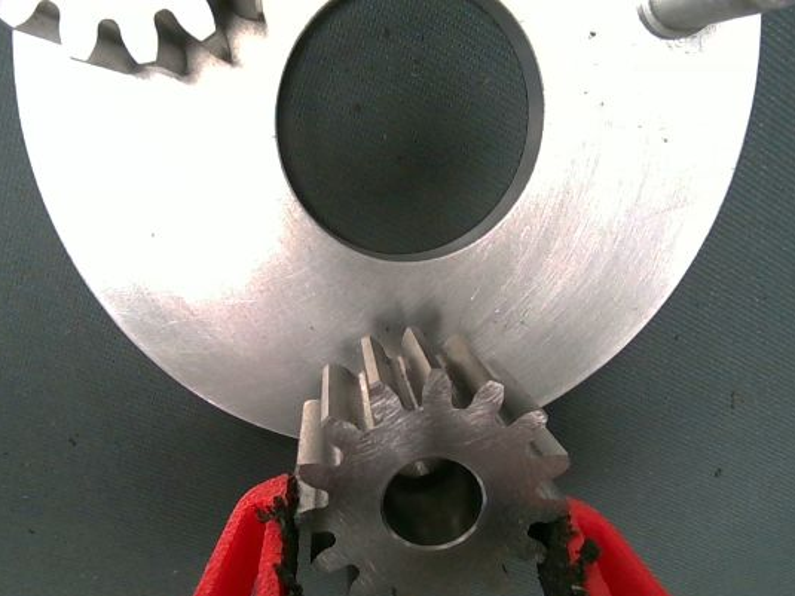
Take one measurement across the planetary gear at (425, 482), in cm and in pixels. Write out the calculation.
Actual size ≈ 4.1 cm
Edge pixels: (322, 379), (506, 563)
Apparent size = √((506 − 322)² + (563 − 379)²) = 260 px
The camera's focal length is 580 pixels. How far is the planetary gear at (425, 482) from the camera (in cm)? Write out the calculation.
Depth = focal length × actual size ÷ apparent size = 580 × 4.1 ÷ 260 = 9.1 cm
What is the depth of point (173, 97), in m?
0.099
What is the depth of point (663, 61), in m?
0.106
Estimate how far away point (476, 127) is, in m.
0.114
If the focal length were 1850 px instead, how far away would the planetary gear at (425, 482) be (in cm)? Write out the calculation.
Depth = focal length × actual size ÷ apparent size = 1850 × 4.1 ÷ 260 = 29.2 cm
